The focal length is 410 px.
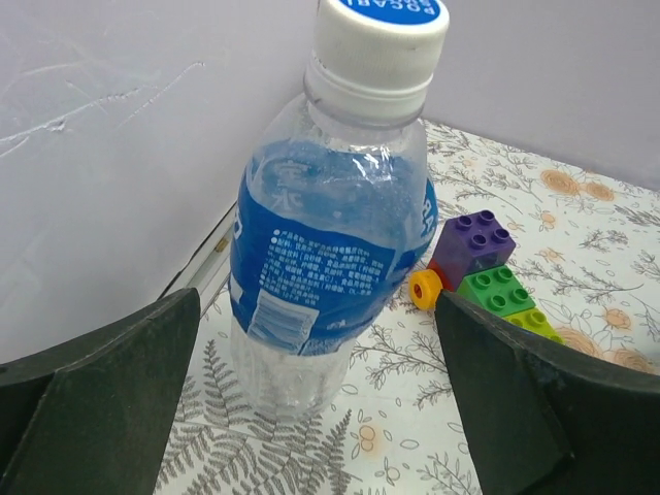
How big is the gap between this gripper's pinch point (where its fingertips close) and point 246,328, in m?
0.03

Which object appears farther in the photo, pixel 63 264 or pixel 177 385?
pixel 63 264

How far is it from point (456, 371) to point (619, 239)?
1.083 ft

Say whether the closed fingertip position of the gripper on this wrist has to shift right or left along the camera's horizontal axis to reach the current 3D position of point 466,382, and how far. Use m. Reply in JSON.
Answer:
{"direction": "right", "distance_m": 0.044}

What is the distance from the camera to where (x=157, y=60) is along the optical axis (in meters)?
0.22

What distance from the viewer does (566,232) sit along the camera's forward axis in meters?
0.36

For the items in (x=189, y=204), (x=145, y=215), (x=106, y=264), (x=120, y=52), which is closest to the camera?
(x=120, y=52)

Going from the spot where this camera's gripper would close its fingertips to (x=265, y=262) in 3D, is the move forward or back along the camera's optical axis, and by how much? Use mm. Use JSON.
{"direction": "back", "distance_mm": 22}

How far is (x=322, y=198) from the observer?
0.11m

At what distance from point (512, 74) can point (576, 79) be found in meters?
0.06

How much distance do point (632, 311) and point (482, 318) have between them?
0.914ft

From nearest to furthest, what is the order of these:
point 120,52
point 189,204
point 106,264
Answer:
point 120,52 < point 106,264 < point 189,204

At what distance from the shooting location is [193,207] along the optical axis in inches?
12.26

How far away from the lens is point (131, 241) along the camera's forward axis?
0.829 feet

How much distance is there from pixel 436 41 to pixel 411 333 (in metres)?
0.22

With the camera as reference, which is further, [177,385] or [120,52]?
[120,52]

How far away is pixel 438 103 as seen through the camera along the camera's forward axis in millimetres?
448

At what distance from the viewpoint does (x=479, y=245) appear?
0.24 meters

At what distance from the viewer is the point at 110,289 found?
249 millimetres

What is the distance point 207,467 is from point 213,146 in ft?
0.72

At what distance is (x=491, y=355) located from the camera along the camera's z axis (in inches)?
4.01

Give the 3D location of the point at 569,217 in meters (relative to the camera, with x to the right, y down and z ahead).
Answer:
(0.233, -0.032, 0.376)

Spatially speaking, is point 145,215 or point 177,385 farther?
point 145,215

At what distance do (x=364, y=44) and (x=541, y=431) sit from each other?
0.09m

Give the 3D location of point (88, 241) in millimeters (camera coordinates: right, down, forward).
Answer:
(-126, -5, 217)

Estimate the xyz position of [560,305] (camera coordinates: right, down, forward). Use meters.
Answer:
(0.182, 0.042, 0.306)

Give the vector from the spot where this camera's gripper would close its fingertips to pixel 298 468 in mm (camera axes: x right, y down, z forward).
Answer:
(-11, 98, 65)
